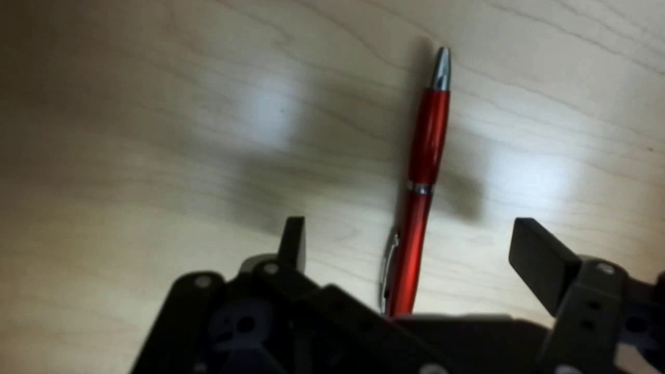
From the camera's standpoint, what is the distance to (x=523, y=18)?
0.15 metres

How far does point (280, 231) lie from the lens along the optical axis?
0.17 meters

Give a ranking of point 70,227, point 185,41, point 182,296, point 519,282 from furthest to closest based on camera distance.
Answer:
point 519,282, point 70,227, point 185,41, point 182,296

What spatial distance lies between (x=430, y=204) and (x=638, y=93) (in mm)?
100

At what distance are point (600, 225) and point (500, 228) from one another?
0.164 feet

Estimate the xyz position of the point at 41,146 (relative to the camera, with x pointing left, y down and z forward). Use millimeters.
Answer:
(118, -17, 153)

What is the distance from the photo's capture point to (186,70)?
147 millimetres

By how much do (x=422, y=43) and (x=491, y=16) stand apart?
0.092 ft

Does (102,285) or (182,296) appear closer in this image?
(182,296)

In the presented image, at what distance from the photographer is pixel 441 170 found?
0.17 metres

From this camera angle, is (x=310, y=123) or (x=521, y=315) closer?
(x=310, y=123)

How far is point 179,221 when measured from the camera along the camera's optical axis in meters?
0.17

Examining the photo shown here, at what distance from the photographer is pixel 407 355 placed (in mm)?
73

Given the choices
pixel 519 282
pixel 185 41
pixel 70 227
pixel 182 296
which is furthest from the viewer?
pixel 519 282

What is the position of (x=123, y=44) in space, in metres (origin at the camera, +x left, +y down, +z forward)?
(0.079, -0.054, 0.142)

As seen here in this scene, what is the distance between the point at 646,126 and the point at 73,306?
274mm

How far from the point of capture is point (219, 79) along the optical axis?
5.86 inches

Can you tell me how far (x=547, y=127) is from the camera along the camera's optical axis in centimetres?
16.5

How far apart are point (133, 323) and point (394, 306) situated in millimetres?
127

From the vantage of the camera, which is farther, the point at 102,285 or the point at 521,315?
the point at 521,315

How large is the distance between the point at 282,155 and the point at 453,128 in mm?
73

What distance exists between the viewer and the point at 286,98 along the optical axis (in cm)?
15.3

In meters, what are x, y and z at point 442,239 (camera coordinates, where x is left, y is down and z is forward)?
(-0.051, 0.024, 0.181)
